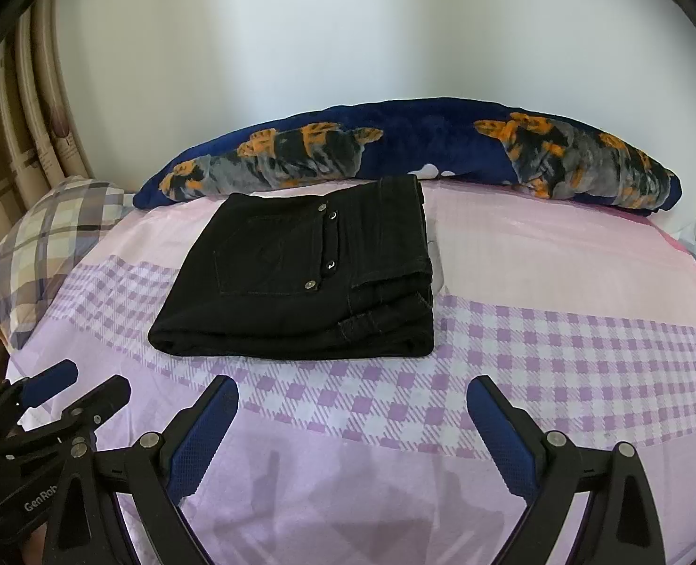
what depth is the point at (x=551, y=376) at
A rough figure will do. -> The point at (x=551, y=376) lies at roughly 18 centimetres from the camera.
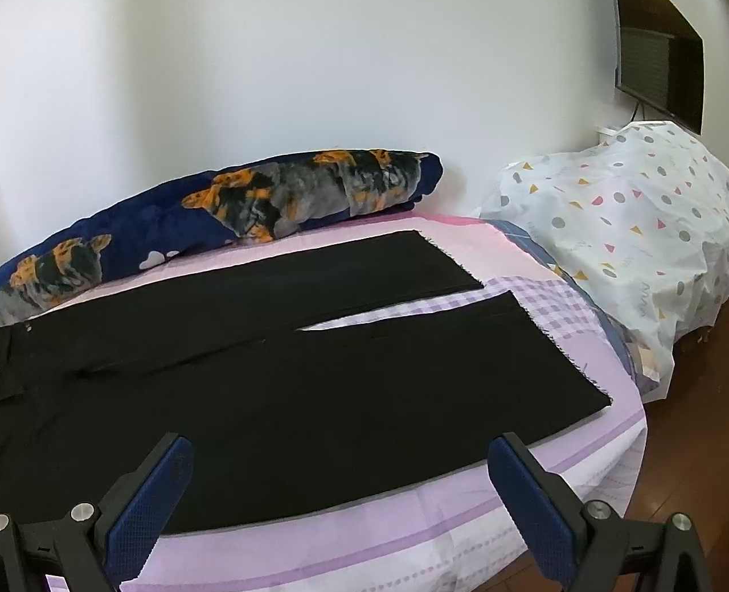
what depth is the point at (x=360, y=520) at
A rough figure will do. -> The point at (x=360, y=520) lies at roughly 21 centimetres from the camera.
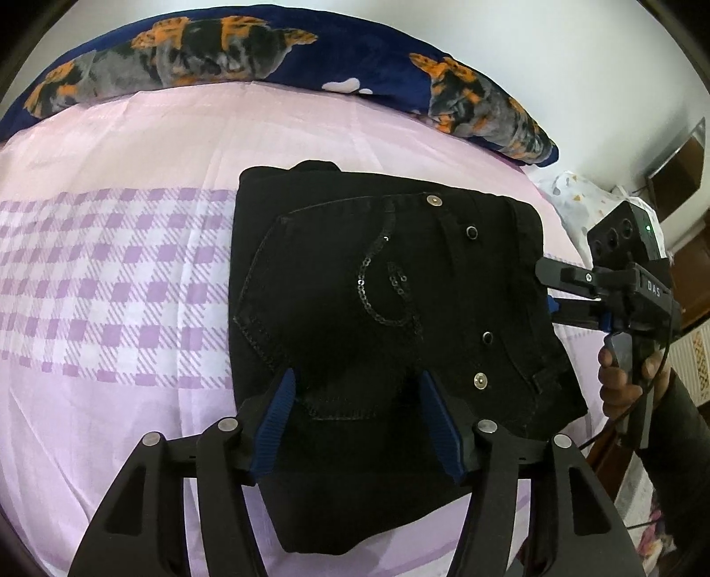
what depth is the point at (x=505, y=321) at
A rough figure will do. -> The point at (x=505, y=321) lies at roughly 14 centimetres from the camera.
